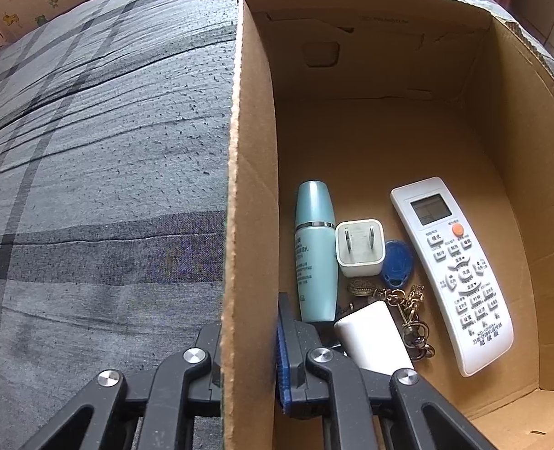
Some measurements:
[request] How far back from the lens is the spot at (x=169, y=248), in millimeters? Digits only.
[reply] 193
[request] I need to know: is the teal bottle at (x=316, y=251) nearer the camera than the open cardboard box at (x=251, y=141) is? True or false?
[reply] false
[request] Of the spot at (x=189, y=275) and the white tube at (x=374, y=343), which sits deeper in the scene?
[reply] spot at (x=189, y=275)
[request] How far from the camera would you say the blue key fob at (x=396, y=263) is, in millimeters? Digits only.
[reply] 170
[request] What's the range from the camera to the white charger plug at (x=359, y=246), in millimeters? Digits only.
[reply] 154
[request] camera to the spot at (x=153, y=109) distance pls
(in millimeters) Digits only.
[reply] 262
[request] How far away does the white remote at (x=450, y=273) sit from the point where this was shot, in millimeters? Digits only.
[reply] 146
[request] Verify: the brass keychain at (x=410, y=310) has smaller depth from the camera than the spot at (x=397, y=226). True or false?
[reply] true
